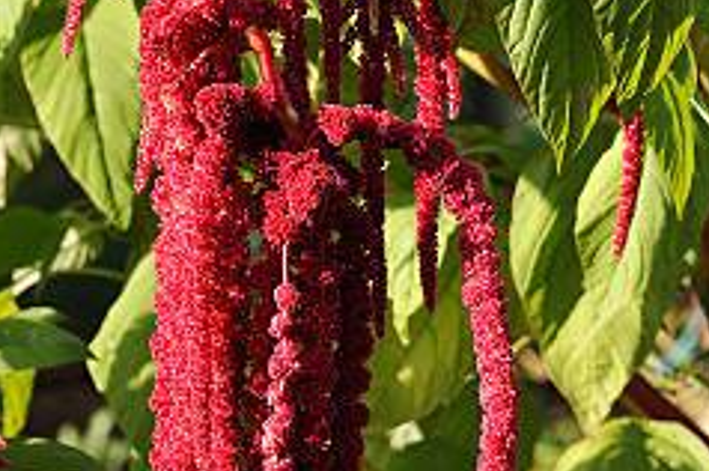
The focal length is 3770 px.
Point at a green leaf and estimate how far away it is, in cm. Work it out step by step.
Location: (594, 281)
Opposite edges: (582, 427), (647, 147)
Size in the image = √((647 − 582)² + (427 − 147)²) = 287 px
True size ≈ 14.7 cm
Distance = focal length × true size ÷ size in the image = 3770 × 14.7 ÷ 287 = 193.1 cm
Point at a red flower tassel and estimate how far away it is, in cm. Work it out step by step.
Location: (630, 183)
Opposite edges: (618, 257), (636, 114)
Size in the image = √((636 − 618)² + (257 − 114)²) = 144 px
True size ≈ 6.2 cm
Distance = focal length × true size ÷ size in the image = 3770 × 6.2 ÷ 144 = 162.3 cm
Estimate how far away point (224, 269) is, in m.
1.450
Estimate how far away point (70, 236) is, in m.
2.236
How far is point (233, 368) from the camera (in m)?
1.456
